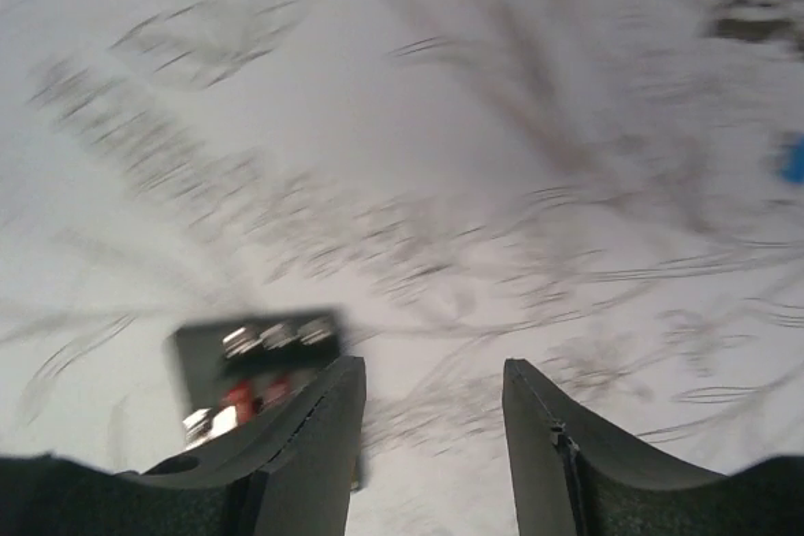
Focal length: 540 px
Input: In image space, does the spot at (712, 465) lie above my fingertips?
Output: No.
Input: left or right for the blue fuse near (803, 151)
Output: In this image, the blue fuse near (803, 151) sits on the gripper's right.
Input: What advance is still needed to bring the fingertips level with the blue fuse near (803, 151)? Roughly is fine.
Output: The forward distance from the fingertips along the gripper's axis to the blue fuse near (803, 151) is 11 centimeters.
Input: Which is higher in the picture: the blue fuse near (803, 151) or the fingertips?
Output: In the picture, the blue fuse near (803, 151) appears higher than the fingertips.
